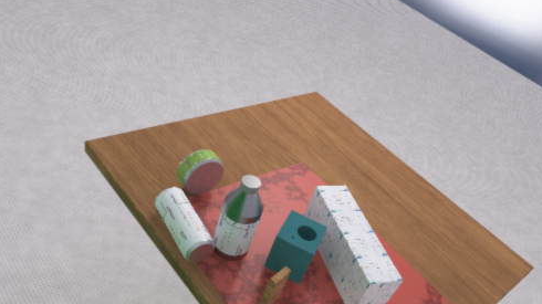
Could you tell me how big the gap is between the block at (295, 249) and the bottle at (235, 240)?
4cm.
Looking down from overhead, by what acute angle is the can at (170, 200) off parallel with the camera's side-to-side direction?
58 deg.
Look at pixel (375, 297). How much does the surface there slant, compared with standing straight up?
0 deg.
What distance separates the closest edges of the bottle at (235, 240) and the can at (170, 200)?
1cm.
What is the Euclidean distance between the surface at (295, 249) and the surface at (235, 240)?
10cm.
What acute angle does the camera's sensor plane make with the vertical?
35 deg.
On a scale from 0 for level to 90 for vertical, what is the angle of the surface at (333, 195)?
0 deg.
